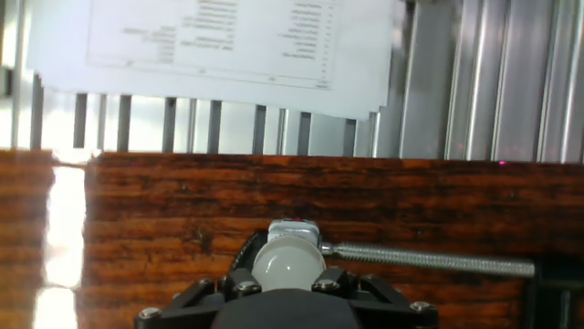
Is the light bulb at less than 0.13 meters from the camera? Reply YES or NO. NO
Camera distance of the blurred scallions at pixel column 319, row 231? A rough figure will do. no blurred scallions in this image
Let me check the distance from point column 256, row 70 to the long threaded screw at pixel column 429, row 260. A rough figure will do. 0.21 meters
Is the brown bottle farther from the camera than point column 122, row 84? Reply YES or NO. no brown bottle in view
Where in the image do you see a printed sheet, and how far from the camera (in metres)? column 219, row 46, 0.35 meters
i need the depth for point column 461, row 76
A rough figure will do. 0.35 meters
